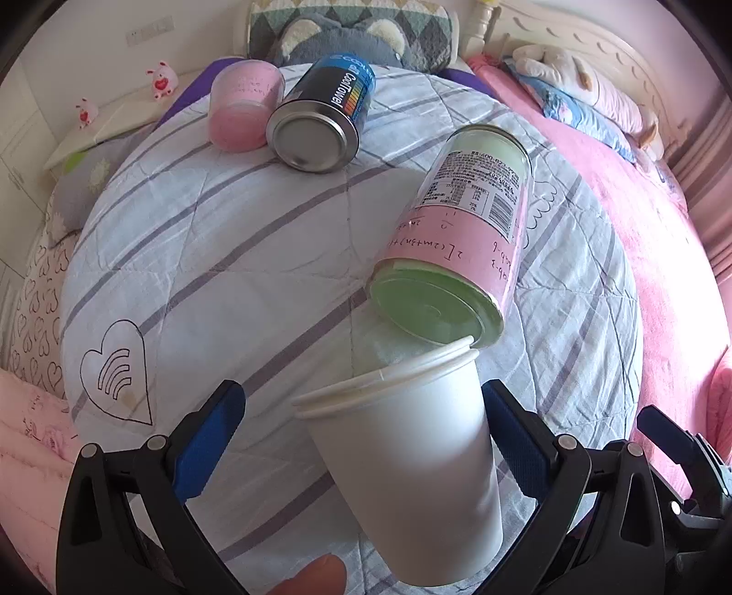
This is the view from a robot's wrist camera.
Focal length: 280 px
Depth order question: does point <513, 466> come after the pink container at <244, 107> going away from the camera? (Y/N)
N
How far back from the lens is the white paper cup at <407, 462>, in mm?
Looks like 74 mm.
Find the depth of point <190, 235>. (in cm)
The camera is 16 cm from point <190, 235>.
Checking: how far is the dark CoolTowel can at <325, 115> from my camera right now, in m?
0.14 m from the camera.
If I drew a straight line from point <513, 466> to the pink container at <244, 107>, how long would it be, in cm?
I'd say 25 cm.
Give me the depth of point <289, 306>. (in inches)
6 in from the camera.
